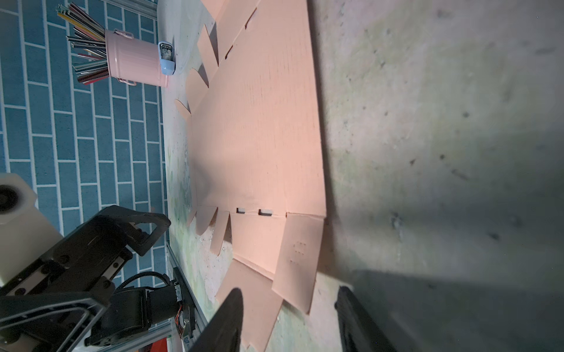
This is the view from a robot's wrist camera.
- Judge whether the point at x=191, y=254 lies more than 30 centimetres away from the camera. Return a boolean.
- true
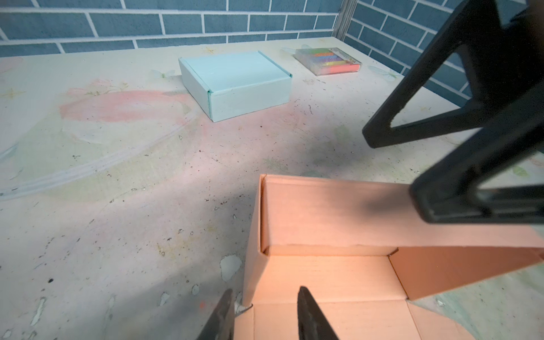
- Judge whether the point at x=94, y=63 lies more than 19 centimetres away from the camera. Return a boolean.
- true
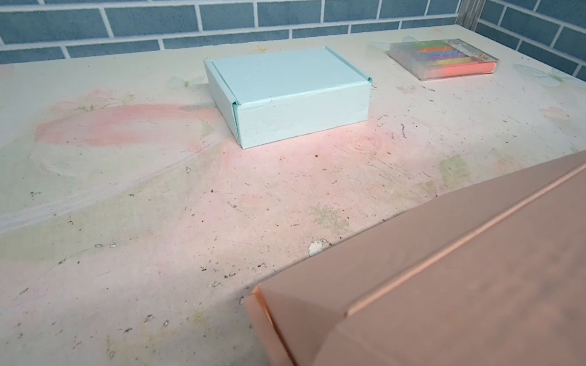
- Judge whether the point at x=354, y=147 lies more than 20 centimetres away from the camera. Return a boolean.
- true
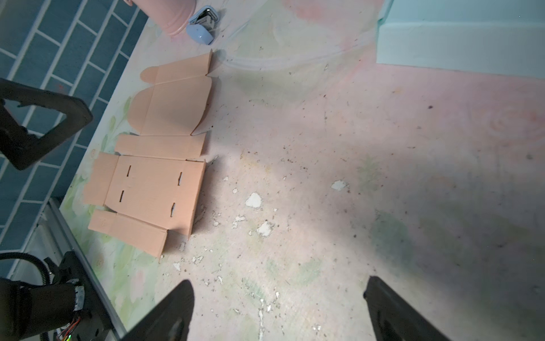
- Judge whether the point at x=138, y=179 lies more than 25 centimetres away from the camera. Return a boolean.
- true
